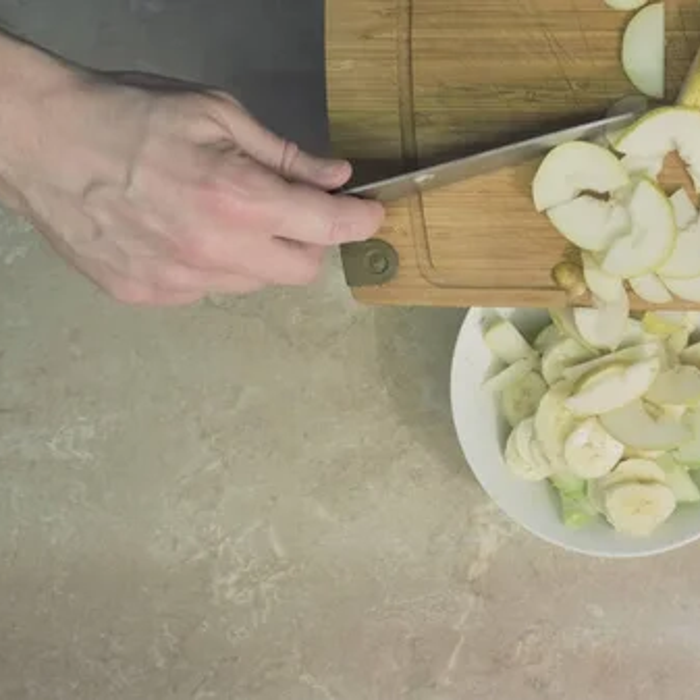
[request] Of the point at (250, 449) and the knife, which is a longer way from the camera?
[reply] That would be the point at (250, 449).
[request] How far off is the point at (248, 196) from whoever took this picture?
[reply] It's roughly 895 mm from the lens.
[request] The point at (383, 109): less than 720 mm from camera?
[reply] No.
[request] Given 720 mm, is the point at (320, 437) nearer the camera than that?
[reply] No.
[request] What's the spatial distance between the point at (250, 449) and the knife @ (482, 160)?
[reply] Approximately 274 mm.
